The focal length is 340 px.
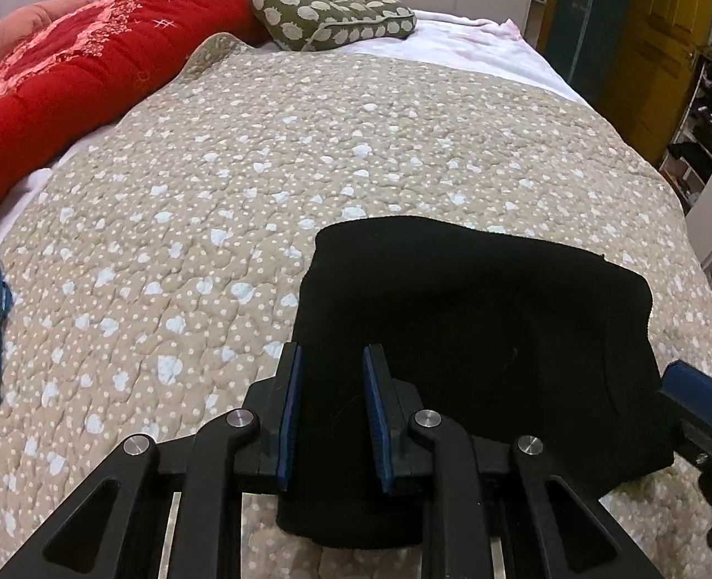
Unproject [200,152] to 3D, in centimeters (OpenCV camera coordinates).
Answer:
(-14.7, -13.0, 28.3)

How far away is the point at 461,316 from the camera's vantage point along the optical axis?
0.14 meters

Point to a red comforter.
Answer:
(58, 78)

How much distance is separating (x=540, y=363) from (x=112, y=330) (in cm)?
23.3

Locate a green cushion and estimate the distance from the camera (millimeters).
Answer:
[330, 10], 471 millimeters

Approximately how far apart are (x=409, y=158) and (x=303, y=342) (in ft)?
0.72

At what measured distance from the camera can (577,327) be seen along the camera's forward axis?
14.4cm

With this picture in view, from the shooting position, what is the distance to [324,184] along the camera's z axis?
0.26m

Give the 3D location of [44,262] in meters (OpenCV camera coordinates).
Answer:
(-0.251, -0.018, 0.188)

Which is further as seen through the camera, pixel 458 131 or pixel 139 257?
pixel 458 131

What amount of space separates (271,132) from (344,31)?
0.40 metres

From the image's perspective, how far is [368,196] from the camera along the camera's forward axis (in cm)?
25.5

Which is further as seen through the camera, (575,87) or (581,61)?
(575,87)

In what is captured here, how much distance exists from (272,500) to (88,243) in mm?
228

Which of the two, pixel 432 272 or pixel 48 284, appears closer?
pixel 432 272

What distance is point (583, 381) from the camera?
13.1cm

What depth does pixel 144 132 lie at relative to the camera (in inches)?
12.11

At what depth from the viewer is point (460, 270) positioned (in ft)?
0.49

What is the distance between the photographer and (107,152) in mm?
276

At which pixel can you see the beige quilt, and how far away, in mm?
(223, 199), 240 mm
